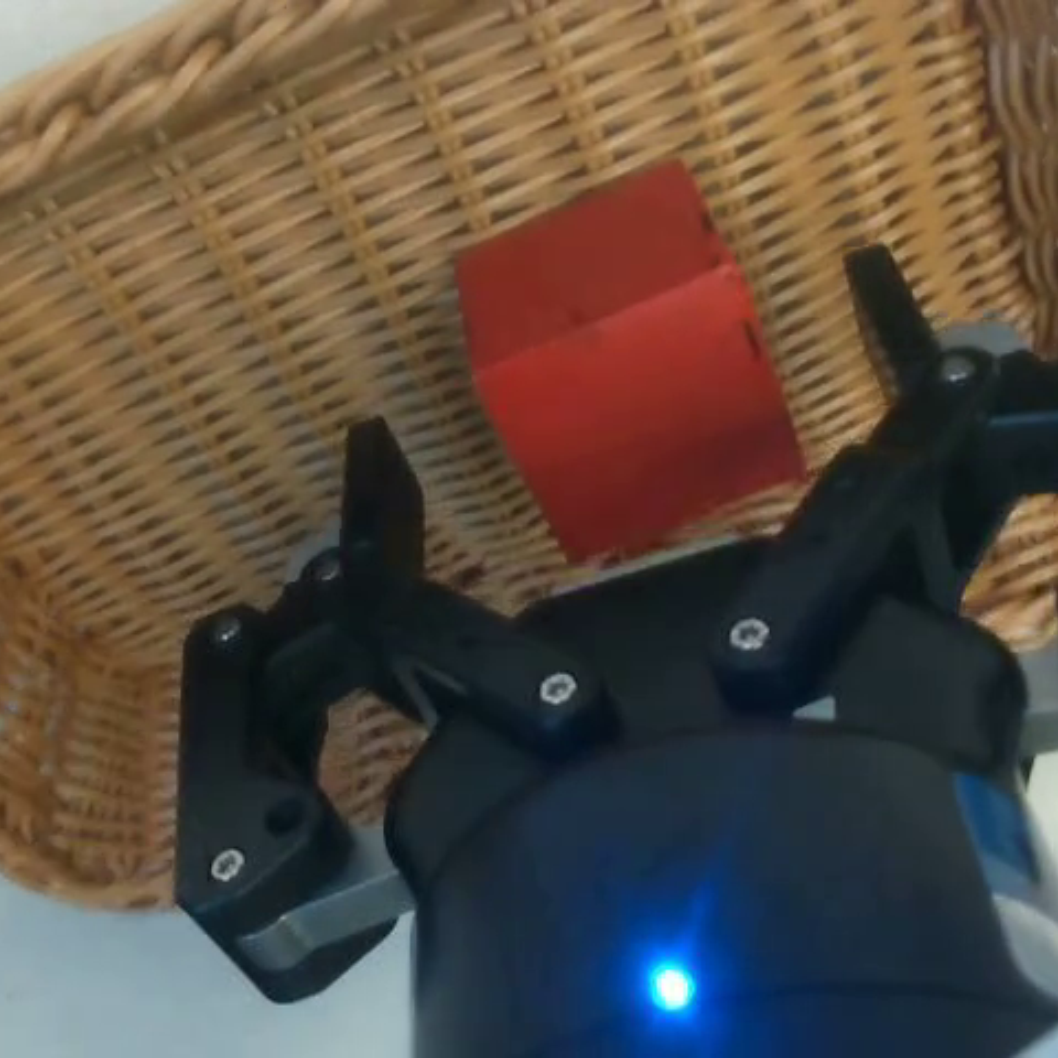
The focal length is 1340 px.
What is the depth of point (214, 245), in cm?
27.3
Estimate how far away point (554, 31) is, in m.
0.253
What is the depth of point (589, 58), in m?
0.256
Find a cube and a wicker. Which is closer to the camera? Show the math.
Cube: pixel (627, 355), depth ≈ 22.7 cm
Wicker: pixel (82, 395), depth ≈ 29.1 cm
Compare the depths: 22.7 < 29.1
Closer: cube
